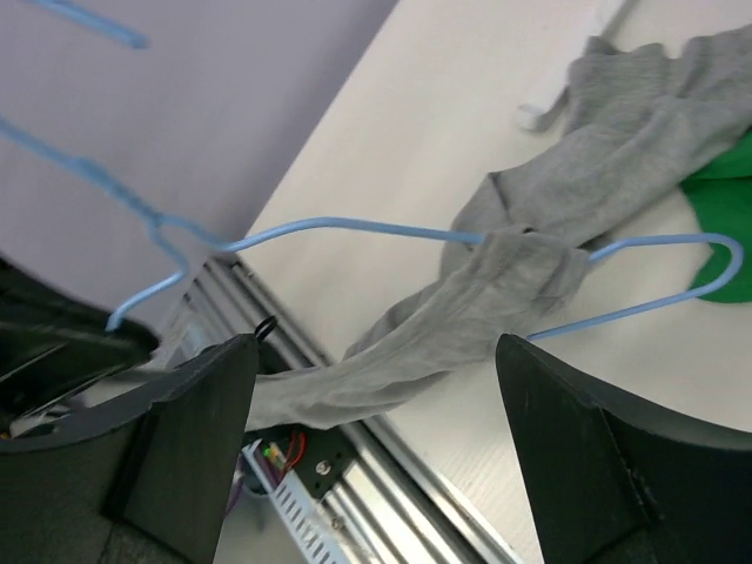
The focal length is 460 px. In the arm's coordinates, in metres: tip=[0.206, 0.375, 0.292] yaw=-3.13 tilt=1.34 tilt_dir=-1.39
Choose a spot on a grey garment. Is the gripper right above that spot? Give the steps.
Grey garment: pixel (653, 116)
Spot straight below the gripper: (580, 427)
Offset right in the image ~ 0.104 m
Offset up in the image ~ 0.222 m
Image right, in the arm's axes = (cos(yaw), sin(yaw)) = (cos(-3.13), sin(-3.13)) = (-1.000, -0.012)
Image up, in the arm's axes = (-sin(yaw), cos(yaw)) = (0.012, -1.000)
Move = offset right * image right + offset up * image up = 0.104 * (-1.000, -0.012) + 0.222 * (0.012, -1.000) = (-0.101, -0.223) m
Goal = tip + move = (0.206, 0.375) + (-0.101, -0.223) = (0.105, 0.152) m
Length of the move = sqrt((-0.101)**2 + (-0.223)**2) = 0.245 m
Lined up (within 0.02 m)? 0.245 >= 0.02, so no
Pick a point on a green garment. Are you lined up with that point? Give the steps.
Green garment: pixel (719, 190)
Spot straight below the gripper: (580, 427)
Offset right in the image ~ 0.129 m
Offset up in the image ~ 0.153 m
Image right, in the arm's axes = (cos(yaw), sin(yaw)) = (cos(-3.13), sin(-3.13)) = (-1.000, -0.012)
Image up, in the arm's axes = (-sin(yaw), cos(yaw)) = (0.012, -1.000)
Move = offset right * image right + offset up * image up = 0.129 * (-1.000, -0.012) + 0.153 * (0.012, -1.000) = (-0.127, -0.155) m
Goal = tip + move = (0.206, 0.375) + (-0.127, -0.155) = (0.079, 0.220) m
Length of the move = sqrt((-0.127)**2 + (-0.155)**2) = 0.200 m
Lined up (within 0.02 m)? 0.200 >= 0.02, so no
